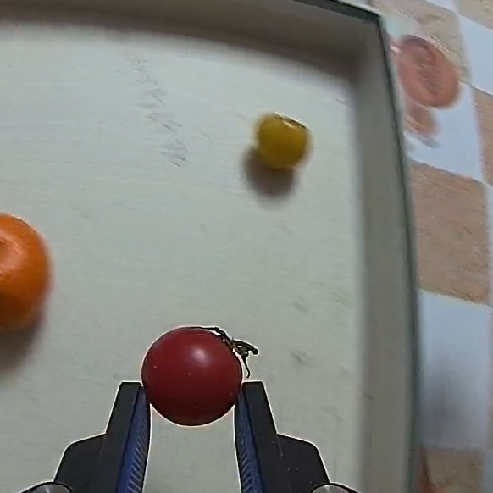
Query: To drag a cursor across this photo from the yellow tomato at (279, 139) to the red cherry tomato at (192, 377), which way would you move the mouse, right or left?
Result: left
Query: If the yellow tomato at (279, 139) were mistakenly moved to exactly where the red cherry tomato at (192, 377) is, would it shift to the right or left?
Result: left
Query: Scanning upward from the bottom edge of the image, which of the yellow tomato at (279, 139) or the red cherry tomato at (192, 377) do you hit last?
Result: the yellow tomato
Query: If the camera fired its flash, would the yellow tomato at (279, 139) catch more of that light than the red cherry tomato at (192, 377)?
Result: no
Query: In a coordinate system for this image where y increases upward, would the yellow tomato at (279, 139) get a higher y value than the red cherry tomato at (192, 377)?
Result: yes
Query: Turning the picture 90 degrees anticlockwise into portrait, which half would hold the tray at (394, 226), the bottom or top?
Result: top
